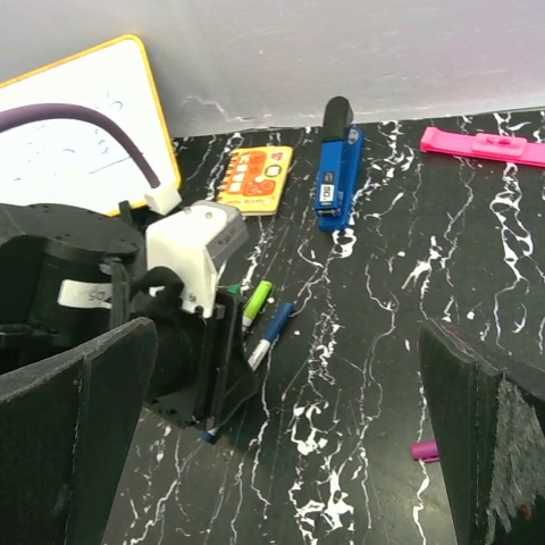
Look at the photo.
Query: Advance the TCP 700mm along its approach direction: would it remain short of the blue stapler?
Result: no
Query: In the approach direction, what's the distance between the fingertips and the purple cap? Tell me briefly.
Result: Estimated 25mm.
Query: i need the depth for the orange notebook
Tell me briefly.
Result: It's about 537mm away.
